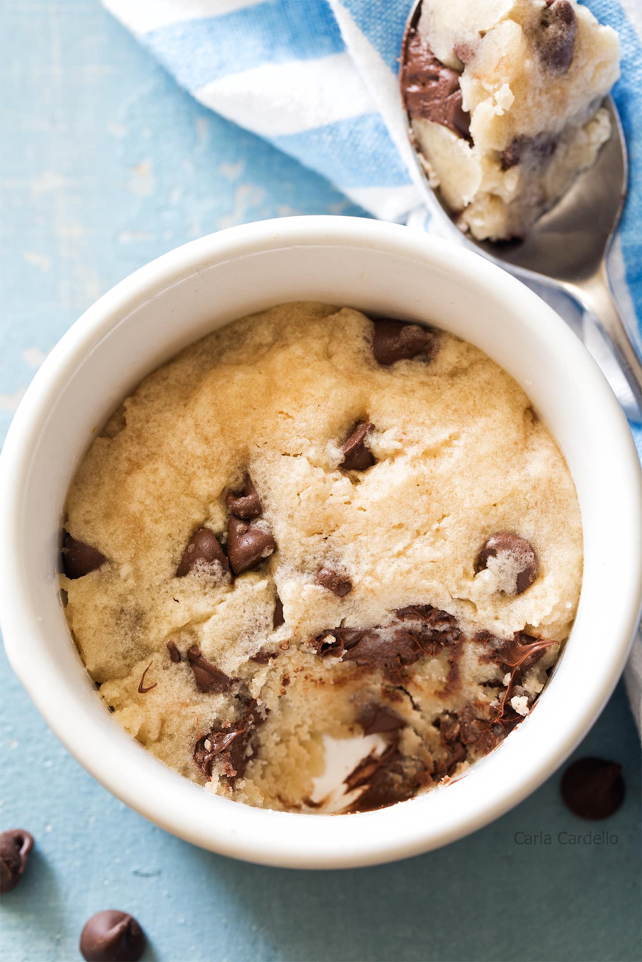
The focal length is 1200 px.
**What's the depth to the baked cookie dough @ <322, 557>? Roughly is fine. Spell it out.**
one hundred seventy-three millimetres

**How wide is the baked cookie dough @ <322, 557> from the gripper's point of view? Roughly is fine. Spell it out.**
seventy-five millimetres

